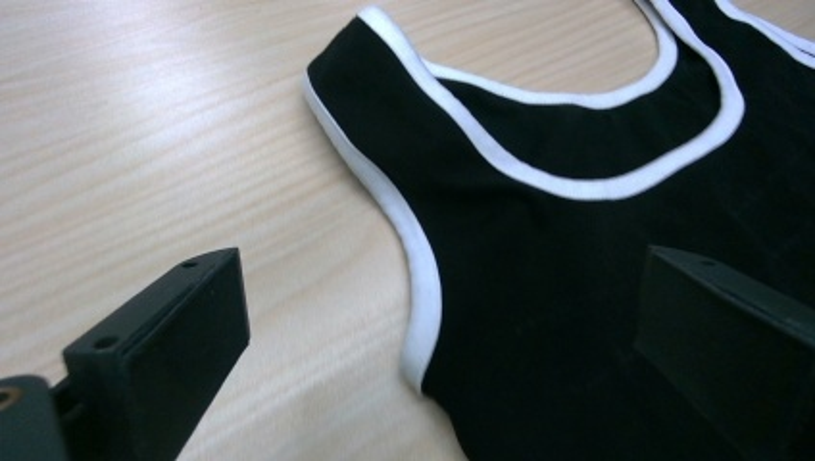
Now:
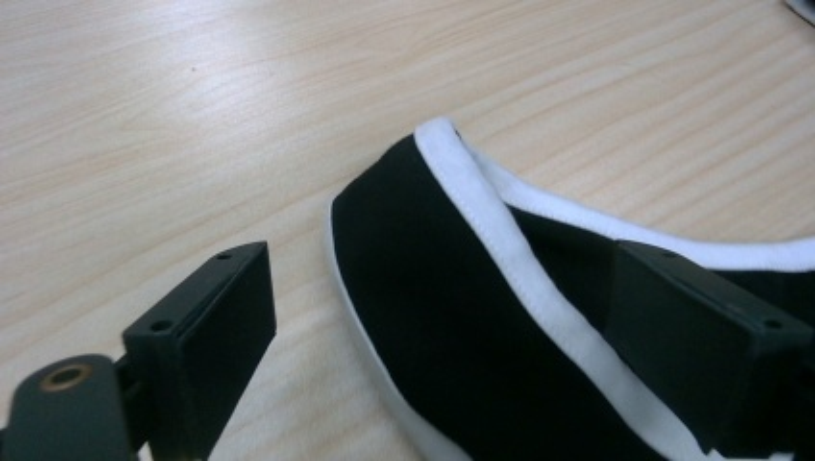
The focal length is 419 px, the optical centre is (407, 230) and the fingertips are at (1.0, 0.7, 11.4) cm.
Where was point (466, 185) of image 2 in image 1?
[405, 51]
